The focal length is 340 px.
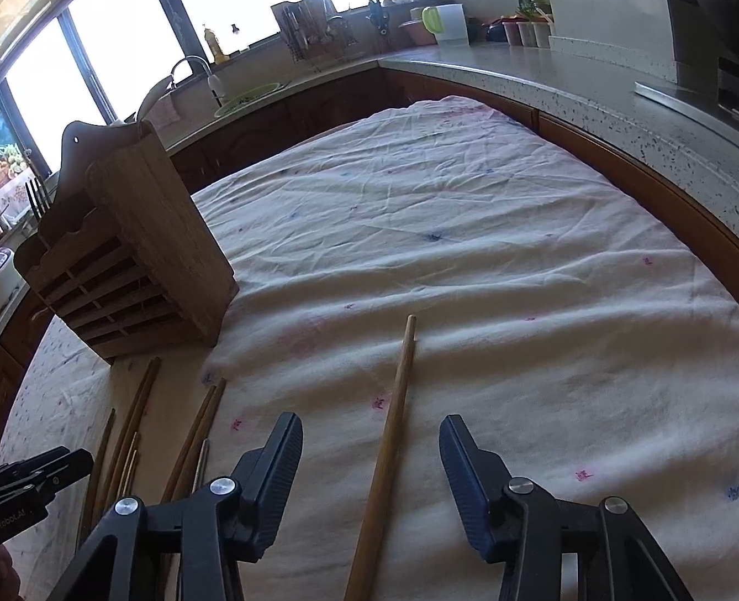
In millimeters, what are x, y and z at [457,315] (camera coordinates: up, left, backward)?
(-7, -42, -162)

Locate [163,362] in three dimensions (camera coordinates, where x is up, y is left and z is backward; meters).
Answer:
(-0.041, 0.147, -0.208)

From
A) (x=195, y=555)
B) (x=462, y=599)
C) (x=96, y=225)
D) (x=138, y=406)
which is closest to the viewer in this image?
(x=195, y=555)

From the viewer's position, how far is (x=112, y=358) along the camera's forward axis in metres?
0.236

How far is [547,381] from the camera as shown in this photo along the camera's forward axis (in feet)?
0.405

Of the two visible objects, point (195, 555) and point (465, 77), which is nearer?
point (195, 555)

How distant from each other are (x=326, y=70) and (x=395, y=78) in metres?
0.455

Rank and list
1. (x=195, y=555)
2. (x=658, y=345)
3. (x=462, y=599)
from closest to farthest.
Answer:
1. (x=195, y=555)
2. (x=462, y=599)
3. (x=658, y=345)

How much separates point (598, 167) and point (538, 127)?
0.116 metres

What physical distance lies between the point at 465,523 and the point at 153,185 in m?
0.220

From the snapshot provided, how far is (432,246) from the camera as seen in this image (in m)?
0.205

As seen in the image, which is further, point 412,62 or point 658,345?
point 412,62

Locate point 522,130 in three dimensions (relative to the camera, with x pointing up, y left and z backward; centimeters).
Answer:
(19.1, -16.7, -31.5)

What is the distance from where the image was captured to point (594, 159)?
238 millimetres

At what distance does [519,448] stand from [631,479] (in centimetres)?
4.7

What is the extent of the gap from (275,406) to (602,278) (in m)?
0.181

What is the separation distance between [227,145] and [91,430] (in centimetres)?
118.2

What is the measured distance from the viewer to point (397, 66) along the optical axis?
0.778 metres

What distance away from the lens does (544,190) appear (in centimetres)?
21.8

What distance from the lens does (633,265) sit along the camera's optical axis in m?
0.147

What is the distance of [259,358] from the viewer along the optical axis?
0.181 m

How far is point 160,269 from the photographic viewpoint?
6.58 inches

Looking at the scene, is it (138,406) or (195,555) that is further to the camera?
(138,406)
